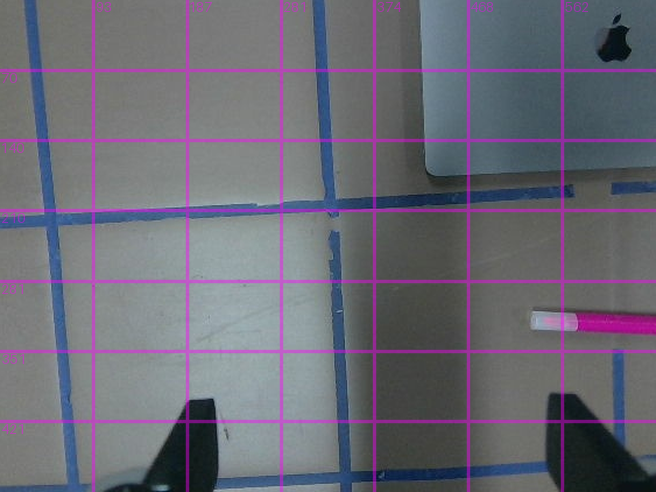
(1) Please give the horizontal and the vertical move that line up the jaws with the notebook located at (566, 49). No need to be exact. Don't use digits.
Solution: right: seventeen centimetres, then up: sixteen centimetres
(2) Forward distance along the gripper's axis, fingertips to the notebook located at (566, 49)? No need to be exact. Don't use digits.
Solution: thirty-one centimetres
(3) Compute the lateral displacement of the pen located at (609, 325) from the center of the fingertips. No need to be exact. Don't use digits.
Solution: right: twenty-two centimetres
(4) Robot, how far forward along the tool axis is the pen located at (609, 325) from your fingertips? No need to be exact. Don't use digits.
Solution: twenty-nine centimetres
